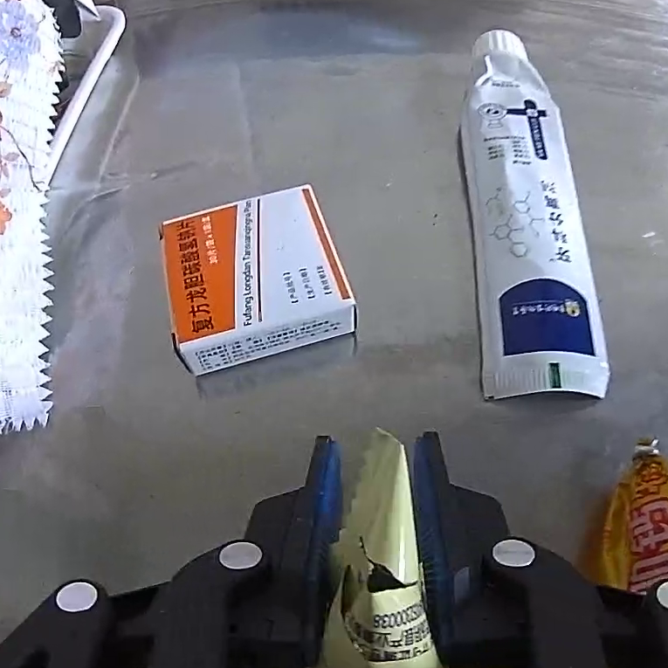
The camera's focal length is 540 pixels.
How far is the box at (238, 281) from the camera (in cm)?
15.5
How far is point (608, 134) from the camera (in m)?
0.222
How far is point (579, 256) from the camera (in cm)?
16.7
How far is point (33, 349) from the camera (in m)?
0.143
